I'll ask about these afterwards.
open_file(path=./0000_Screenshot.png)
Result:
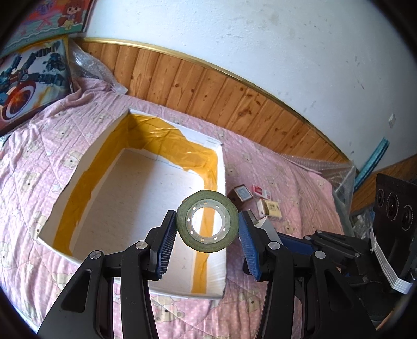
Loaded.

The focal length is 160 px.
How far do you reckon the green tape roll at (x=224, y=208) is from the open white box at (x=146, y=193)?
My estimate is 25.1 centimeters.
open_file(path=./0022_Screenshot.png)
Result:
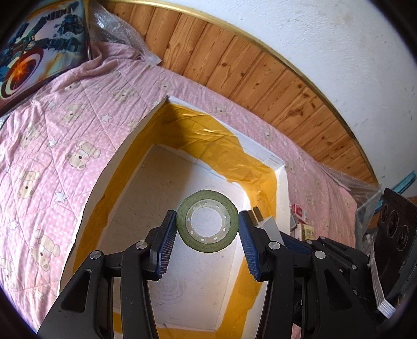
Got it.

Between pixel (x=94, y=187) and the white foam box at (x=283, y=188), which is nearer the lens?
Should be pixel (x=94, y=187).
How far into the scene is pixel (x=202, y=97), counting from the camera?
Estimated at 44.5 centimeters.
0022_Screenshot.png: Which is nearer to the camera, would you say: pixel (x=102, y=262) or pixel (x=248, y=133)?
Pixel (x=102, y=262).
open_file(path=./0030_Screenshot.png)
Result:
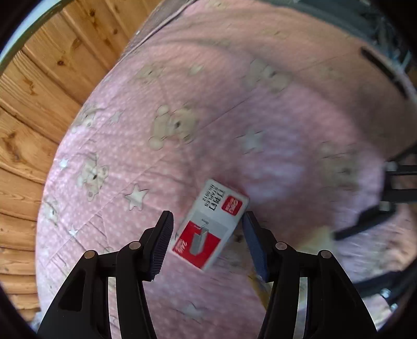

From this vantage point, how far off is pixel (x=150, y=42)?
Its depth is about 24.6 centimeters.
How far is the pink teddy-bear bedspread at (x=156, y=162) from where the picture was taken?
The depth is 15.9 centimeters.
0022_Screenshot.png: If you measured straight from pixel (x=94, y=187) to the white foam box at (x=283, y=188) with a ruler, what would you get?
Roughly 25.0 centimeters.
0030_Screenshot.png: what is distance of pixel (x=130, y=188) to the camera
Looks like 15.7 centimeters.
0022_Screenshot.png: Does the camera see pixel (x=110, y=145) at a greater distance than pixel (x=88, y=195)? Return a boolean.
true
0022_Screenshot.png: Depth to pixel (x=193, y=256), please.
It's roughly 23.6 centimeters from the lens.
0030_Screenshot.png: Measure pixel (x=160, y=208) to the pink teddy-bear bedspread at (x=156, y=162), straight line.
About 4.7 centimeters.
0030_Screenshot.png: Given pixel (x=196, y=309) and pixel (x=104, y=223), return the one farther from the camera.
Pixel (x=104, y=223) is the farther one.
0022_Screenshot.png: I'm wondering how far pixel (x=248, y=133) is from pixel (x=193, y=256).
About 36.7 centimeters.
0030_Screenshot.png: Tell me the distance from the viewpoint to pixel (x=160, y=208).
14.5 centimeters.
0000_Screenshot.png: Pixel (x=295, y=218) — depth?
45.8 centimeters, roughly.
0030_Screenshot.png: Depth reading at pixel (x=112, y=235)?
Maybe 14.6 centimeters.
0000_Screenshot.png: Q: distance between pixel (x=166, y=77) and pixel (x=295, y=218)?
Roughly 69.0 centimeters.
